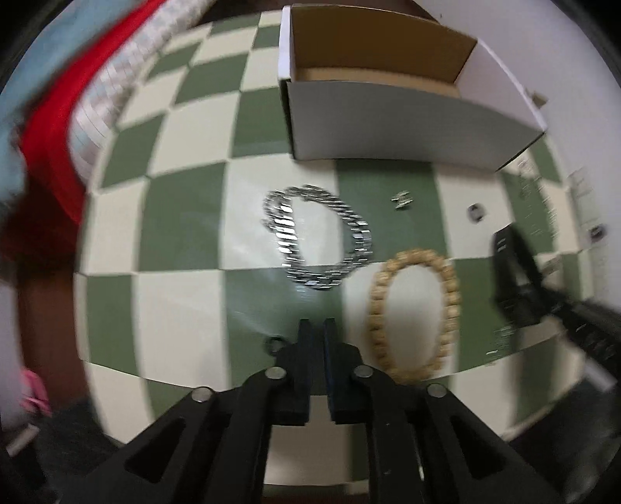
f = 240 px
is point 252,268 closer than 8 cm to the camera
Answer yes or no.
No
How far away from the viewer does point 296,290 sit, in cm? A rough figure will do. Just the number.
14
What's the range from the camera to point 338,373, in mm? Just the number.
83
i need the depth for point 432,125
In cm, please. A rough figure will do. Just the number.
11
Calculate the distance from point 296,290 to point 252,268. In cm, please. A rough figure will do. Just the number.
3
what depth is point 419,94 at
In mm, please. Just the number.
85
